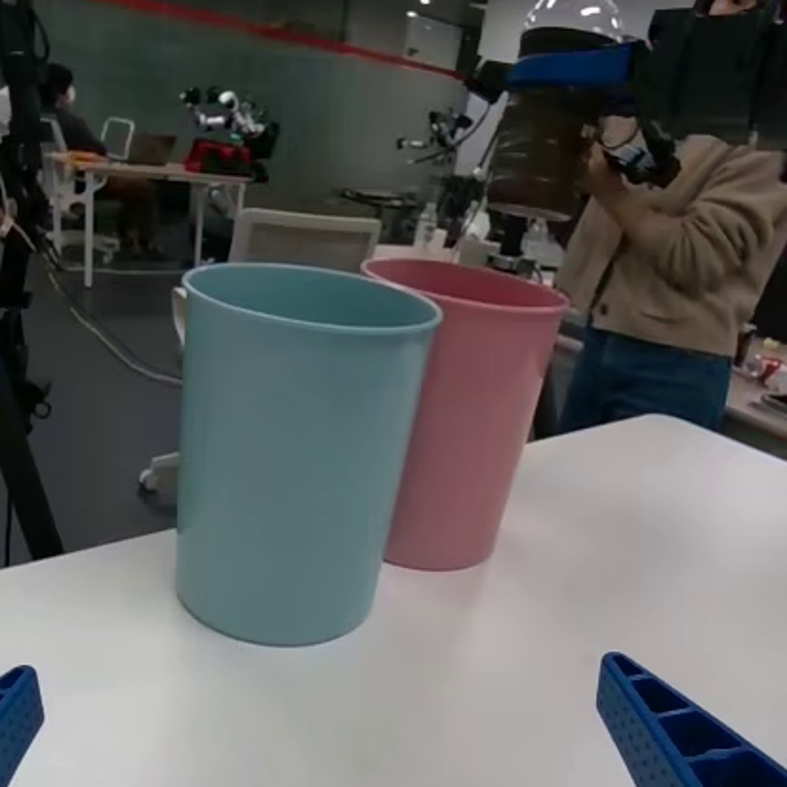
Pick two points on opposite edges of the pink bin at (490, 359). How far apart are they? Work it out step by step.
True size ≈ 23.5 cm
Edge pixels: (465, 269), (465, 566)
Apparent size = 566 − 269 = 297 px
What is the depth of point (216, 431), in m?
0.407
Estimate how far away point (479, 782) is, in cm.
39.2
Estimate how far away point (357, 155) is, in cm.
589.2
